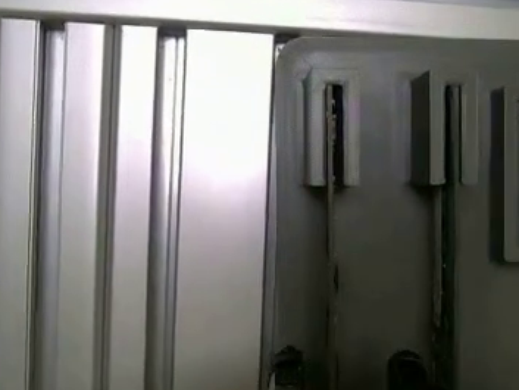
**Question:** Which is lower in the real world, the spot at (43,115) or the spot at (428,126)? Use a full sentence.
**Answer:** Of the spot at (43,115) and the spot at (428,126), the spot at (43,115) is lower.

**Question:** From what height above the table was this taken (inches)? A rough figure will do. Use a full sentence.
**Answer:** The camera is 8 in above the table.

